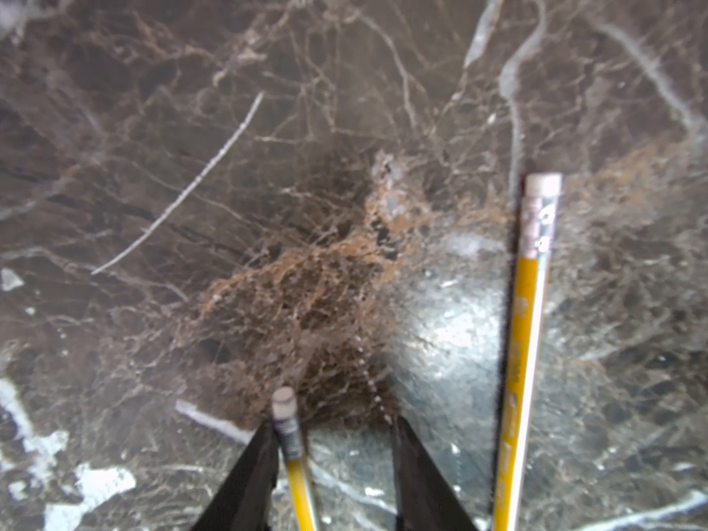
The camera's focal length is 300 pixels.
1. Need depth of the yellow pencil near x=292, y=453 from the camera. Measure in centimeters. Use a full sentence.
From the lens, the yellow pencil near x=292, y=453 is about 9.4 cm away.
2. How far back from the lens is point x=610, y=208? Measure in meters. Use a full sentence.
Point x=610, y=208 appears at a camera distance of 0.080 m.
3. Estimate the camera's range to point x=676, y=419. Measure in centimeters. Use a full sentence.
Point x=676, y=419 appears at a camera distance of 9.9 cm.
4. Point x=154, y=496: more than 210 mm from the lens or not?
no
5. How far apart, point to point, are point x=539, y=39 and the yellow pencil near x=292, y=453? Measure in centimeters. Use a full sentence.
Between point x=539, y=39 and the yellow pencil near x=292, y=453, the distance is 12.2 cm.
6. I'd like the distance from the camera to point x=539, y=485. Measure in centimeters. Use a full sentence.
Point x=539, y=485 sits 10.4 cm from the camera.
